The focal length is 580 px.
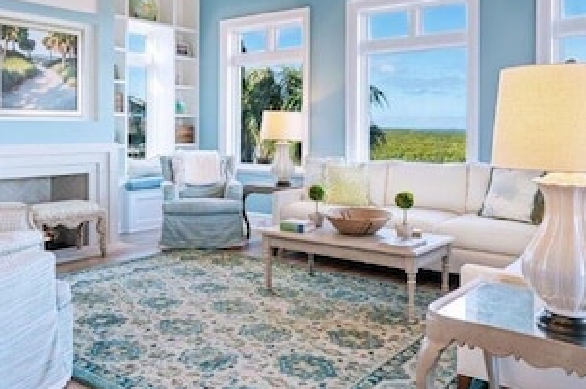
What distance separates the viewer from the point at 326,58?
6.11 meters

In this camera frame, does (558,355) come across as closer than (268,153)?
Yes

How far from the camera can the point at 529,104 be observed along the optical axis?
1618mm

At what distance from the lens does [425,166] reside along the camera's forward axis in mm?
5187

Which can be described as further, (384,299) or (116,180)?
(116,180)

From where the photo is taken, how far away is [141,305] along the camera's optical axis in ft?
12.6

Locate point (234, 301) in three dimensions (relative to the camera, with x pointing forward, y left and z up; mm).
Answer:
(3938, 391, -698)

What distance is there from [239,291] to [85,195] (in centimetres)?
241

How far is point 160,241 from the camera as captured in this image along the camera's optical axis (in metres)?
5.56

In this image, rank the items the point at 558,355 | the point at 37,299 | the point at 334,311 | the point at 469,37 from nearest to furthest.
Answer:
the point at 558,355
the point at 37,299
the point at 334,311
the point at 469,37

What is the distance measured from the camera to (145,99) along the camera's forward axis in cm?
689

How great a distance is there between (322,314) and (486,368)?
1.38m

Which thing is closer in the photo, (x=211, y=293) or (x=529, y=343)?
(x=529, y=343)

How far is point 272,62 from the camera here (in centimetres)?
671

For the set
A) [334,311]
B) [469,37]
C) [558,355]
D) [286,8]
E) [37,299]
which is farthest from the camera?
[286,8]

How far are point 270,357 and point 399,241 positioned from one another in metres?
1.20

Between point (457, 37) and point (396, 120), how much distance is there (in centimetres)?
105

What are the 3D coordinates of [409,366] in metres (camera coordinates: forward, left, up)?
(2.90, -0.57, -0.83)

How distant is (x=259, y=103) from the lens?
7.02 metres

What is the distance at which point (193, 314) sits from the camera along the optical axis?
3.66m

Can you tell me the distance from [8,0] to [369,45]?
344cm

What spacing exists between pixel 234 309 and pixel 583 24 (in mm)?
3547

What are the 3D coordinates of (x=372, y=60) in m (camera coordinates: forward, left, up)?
(5.96, -0.84, 1.42)
